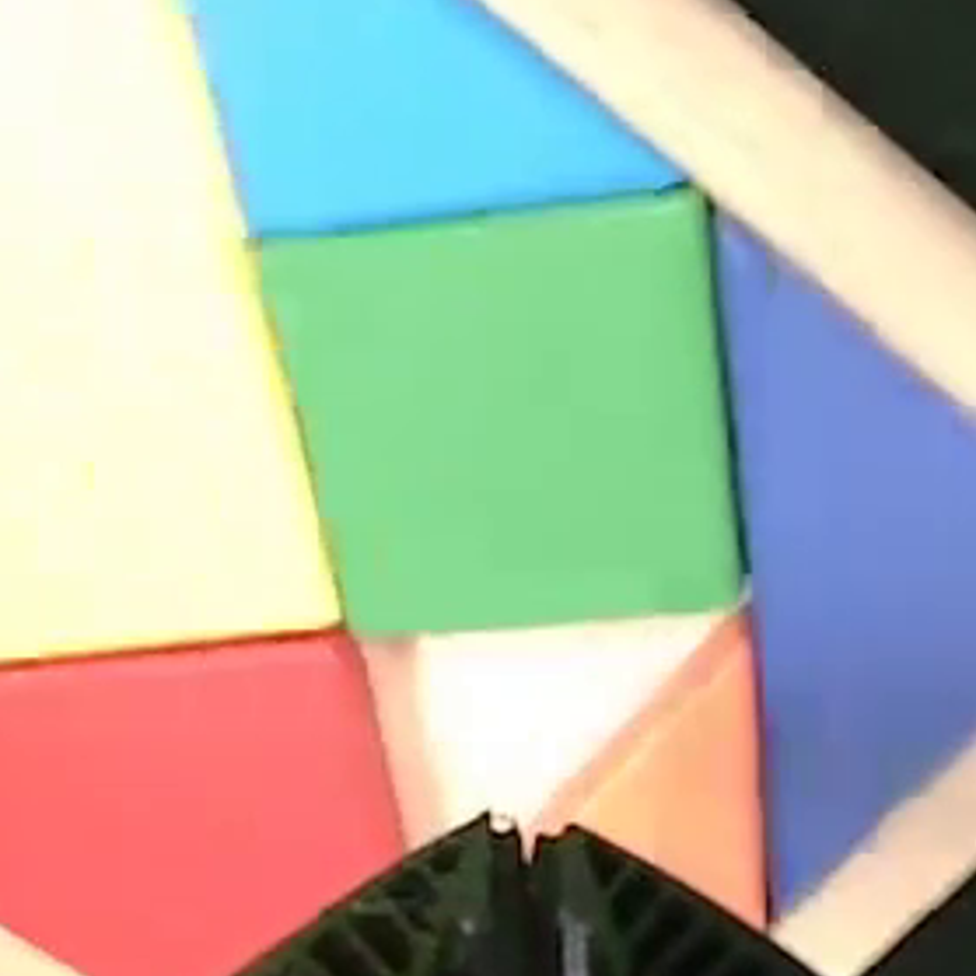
Q: Which is further off, the small blue triangle at (379, 92) or the red triangle at (152, 809)?
A: The red triangle
Q: Depth to the big yellow triangle at (19, 449), please.
A: 15 centimetres
Q: Estimate how far from the lens the green square is.
A: 14 centimetres
Q: I'd like to know the width of the green square.
A: 4 centimetres
Q: Q: distance between the big yellow triangle at (19, 449) and the green square at (501, 372)?
A: 5 centimetres
